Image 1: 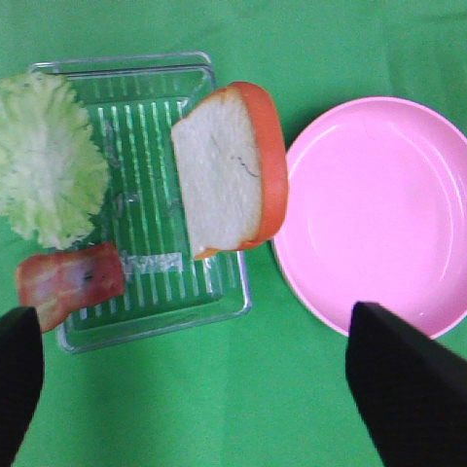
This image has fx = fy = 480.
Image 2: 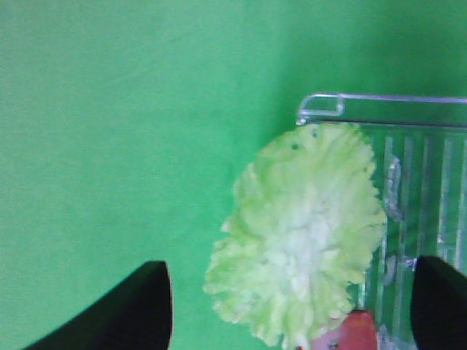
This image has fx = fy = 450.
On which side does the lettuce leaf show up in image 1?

left

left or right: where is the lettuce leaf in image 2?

right

